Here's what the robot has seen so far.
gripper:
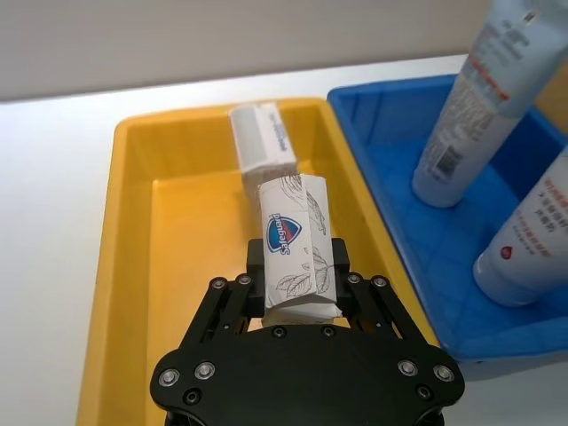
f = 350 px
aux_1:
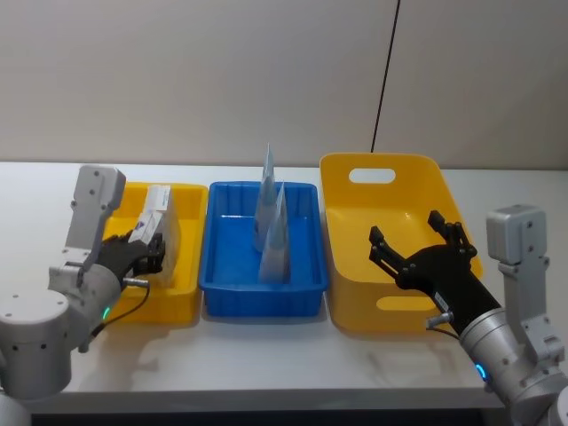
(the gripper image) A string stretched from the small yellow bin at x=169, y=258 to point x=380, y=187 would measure 18.4 centimetres.
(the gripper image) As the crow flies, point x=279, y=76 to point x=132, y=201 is 26.5 centimetres.
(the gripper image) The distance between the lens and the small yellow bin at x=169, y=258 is 30.0 centimetres.
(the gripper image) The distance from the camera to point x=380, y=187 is 25.8 centimetres.
